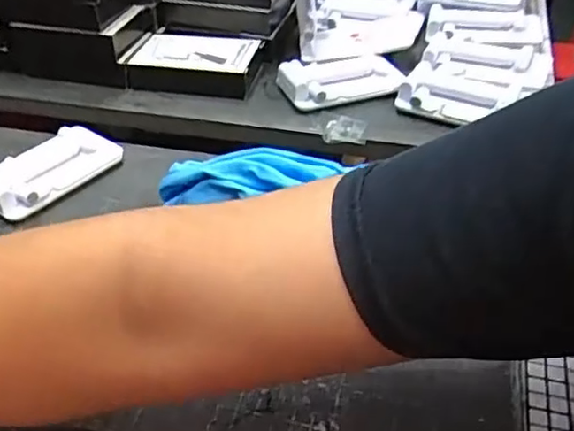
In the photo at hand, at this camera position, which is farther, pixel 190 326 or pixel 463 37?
pixel 463 37

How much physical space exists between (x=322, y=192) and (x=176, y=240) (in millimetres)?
65

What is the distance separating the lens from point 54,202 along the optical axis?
45.9 centimetres

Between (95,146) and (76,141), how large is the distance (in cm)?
1.6

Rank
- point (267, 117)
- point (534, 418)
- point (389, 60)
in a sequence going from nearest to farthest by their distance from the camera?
point (534, 418), point (267, 117), point (389, 60)

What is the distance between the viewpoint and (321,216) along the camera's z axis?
0.25 metres

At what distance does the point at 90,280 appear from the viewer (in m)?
0.25

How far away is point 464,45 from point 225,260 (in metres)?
0.46

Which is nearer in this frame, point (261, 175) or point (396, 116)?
point (261, 175)

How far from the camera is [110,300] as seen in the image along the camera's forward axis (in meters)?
0.25

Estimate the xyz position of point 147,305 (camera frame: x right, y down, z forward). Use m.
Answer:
(-0.057, 0.037, 0.248)

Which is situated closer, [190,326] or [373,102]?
[190,326]

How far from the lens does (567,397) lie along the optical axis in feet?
1.09

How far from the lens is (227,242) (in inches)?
9.66

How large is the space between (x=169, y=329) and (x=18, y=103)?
1.382 ft

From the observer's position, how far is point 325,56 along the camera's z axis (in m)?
0.61

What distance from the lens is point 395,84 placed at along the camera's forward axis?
1.869 ft

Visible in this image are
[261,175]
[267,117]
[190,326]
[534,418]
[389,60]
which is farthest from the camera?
[389,60]

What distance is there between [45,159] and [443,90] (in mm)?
336

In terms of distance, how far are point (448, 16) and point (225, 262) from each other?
0.51m

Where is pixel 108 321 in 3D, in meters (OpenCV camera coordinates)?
(-0.073, 0.043, 0.249)

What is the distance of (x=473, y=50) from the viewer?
60.5 centimetres

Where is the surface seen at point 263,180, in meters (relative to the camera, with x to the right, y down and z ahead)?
(-0.016, -0.023, 0.400)
